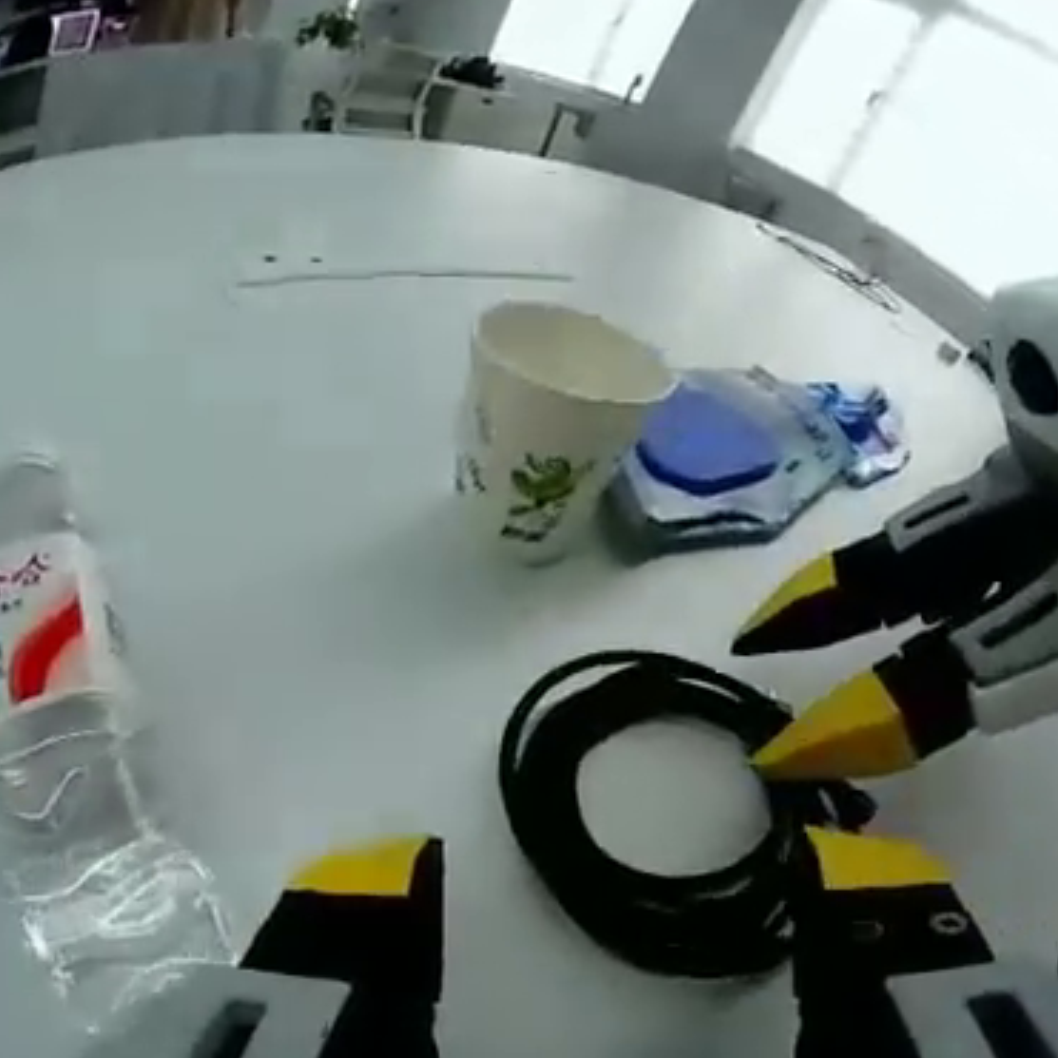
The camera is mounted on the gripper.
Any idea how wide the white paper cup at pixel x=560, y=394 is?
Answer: 56mm
